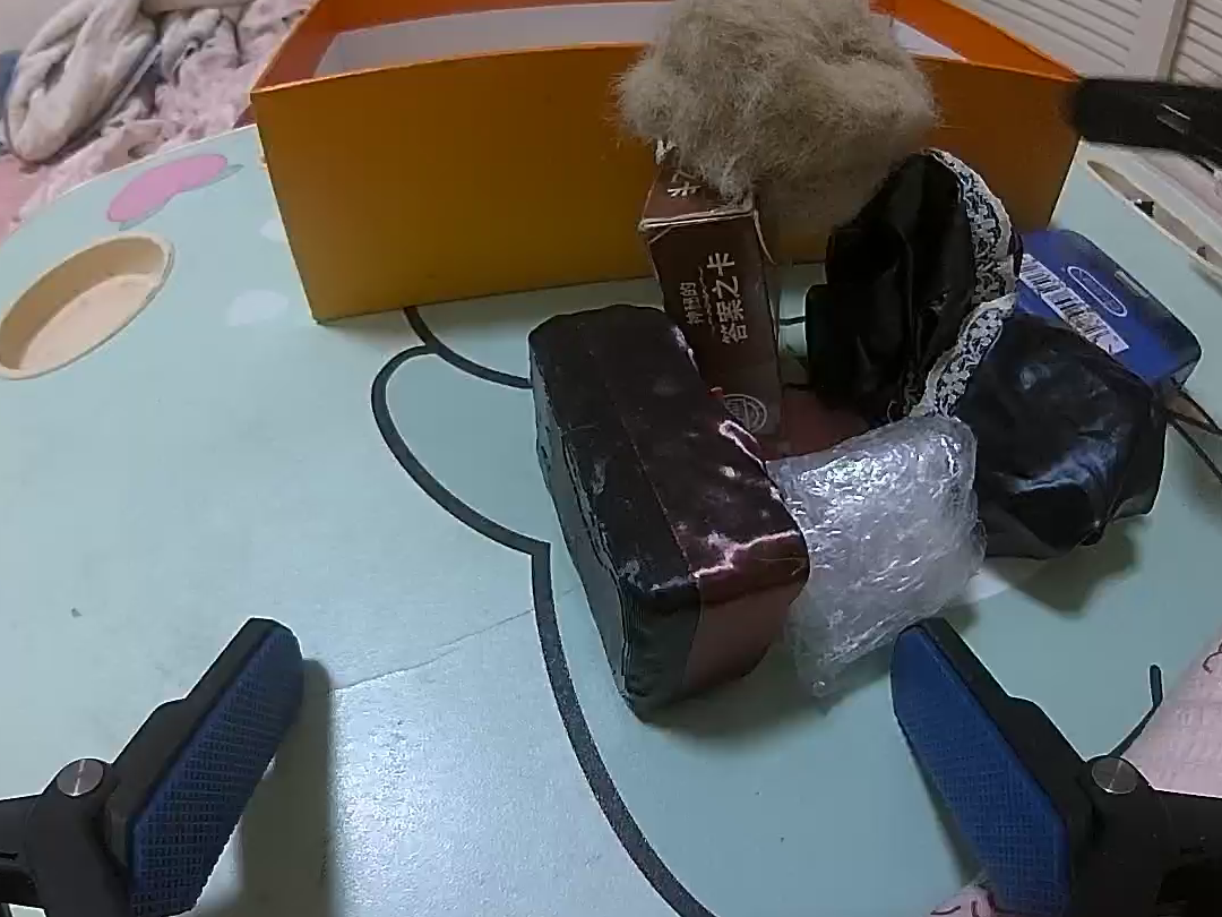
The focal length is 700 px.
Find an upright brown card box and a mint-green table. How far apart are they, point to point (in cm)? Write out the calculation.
Upright brown card box: at (717, 301), depth ≈ 11.8 cm
Mint-green table: at (145, 506), depth ≈ 13.6 cm
Difference across the image ≈ 13.1 cm
Depth difference = 13.6 − 11.8 = 1.8 cm
Straight-line distance = √(difference across the image² + depth difference²) = √(13.1² + 1.8²) = 13.2 cm
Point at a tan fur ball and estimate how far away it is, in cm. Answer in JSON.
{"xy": [773, 86], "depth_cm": 9.7}
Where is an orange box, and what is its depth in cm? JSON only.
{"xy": [505, 165], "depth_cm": 15.5}
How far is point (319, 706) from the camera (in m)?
0.107
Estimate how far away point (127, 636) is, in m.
0.113
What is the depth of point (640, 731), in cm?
10.6
